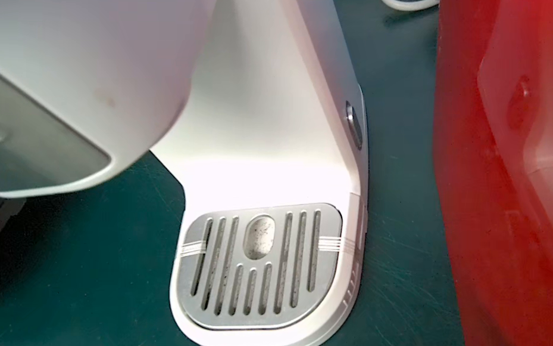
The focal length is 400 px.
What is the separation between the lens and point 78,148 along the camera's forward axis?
104mm

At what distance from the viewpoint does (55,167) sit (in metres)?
0.108

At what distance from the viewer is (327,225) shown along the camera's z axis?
236mm

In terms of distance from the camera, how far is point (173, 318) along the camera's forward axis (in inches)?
10.48

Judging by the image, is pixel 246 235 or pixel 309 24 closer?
pixel 309 24

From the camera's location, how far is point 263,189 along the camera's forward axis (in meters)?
0.257

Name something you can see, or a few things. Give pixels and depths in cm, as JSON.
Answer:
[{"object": "drip grille", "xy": [258, 268], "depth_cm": 23.9}]

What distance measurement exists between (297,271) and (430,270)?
7.8cm

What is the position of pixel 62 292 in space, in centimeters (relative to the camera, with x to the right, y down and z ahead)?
(-15.1, 8.2, 31.2)

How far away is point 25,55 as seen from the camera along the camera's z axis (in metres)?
0.094

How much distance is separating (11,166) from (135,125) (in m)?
0.030

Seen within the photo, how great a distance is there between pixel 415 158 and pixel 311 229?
0.091 metres

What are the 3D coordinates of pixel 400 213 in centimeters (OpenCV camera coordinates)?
(8.1, 2.4, 24.9)

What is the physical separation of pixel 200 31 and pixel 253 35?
5.0 centimetres

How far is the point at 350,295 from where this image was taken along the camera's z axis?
218 mm

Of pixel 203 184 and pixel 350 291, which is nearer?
pixel 350 291

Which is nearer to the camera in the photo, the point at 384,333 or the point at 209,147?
the point at 384,333

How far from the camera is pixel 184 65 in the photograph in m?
0.127
